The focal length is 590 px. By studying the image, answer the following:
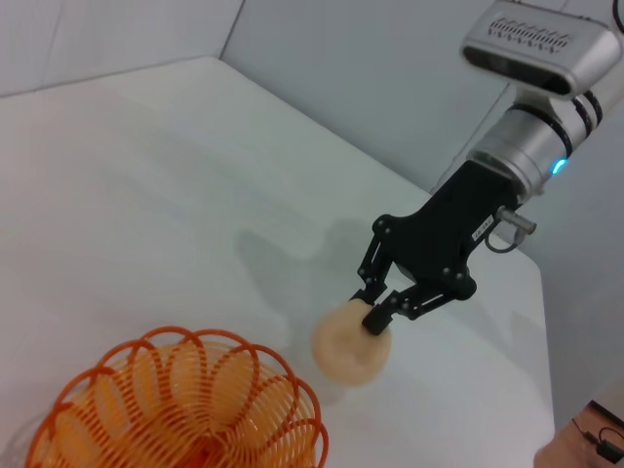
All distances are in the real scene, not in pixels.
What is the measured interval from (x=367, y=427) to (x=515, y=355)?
0.852 ft

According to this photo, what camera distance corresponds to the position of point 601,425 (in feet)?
5.94

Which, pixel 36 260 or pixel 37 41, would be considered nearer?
pixel 36 260

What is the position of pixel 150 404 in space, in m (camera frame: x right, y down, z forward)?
(-0.088, 0.095, 0.340)

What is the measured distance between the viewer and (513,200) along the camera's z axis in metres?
0.40

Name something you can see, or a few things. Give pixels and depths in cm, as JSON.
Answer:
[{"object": "pastry", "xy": [349, 346], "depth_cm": 42.0}]

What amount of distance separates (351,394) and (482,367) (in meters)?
0.18

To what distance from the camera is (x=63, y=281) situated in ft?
1.32

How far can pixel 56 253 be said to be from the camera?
421mm

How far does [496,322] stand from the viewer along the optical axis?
0.66 meters

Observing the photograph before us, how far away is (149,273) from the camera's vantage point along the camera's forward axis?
0.45 meters

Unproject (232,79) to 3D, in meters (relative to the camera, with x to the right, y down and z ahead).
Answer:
(-0.105, -0.228, 0.861)

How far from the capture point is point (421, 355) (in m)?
0.54

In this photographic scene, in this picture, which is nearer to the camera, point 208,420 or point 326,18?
point 208,420

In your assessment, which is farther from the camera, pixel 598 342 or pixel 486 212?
pixel 598 342

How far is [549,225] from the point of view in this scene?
84.8 centimetres

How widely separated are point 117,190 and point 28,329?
180 mm

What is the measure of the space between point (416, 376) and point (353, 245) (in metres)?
0.18
